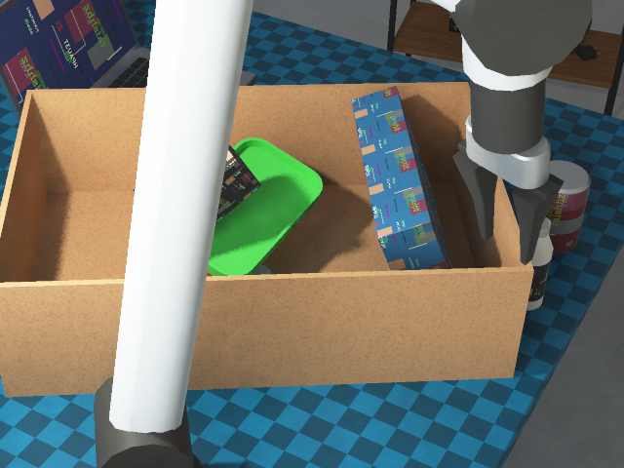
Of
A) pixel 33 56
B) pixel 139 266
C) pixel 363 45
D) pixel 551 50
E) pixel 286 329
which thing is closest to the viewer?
pixel 551 50

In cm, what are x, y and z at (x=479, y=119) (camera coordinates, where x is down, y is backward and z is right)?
(-9.3, -91.6, 13.6)

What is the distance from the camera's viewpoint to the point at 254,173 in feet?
4.86

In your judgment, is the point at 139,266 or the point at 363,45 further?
the point at 363,45

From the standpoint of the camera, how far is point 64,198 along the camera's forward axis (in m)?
1.60

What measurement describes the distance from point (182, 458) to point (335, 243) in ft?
1.71

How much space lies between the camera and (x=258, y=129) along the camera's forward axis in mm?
1568

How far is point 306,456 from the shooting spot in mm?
1248

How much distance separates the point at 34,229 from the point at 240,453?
0.45 meters

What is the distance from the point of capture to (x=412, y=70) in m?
1.90

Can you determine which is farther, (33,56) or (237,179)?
(33,56)

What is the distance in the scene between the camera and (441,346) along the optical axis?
1.31 metres

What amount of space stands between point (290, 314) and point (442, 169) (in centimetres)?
47.2

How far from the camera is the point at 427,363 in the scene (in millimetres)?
1324

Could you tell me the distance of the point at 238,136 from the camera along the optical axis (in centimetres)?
157.2

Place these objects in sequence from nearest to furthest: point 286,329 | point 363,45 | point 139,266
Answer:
point 139,266 < point 286,329 < point 363,45

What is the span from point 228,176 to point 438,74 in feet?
2.27

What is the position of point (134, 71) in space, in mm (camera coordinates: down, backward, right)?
(-268, -1854, -294)

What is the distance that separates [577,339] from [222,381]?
1.43 m

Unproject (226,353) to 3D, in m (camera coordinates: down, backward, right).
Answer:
(0.137, -1.288, -0.098)

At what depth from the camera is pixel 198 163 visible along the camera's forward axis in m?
0.89

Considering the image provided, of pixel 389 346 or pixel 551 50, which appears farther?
pixel 389 346

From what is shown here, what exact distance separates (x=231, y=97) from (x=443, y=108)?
2.444 feet
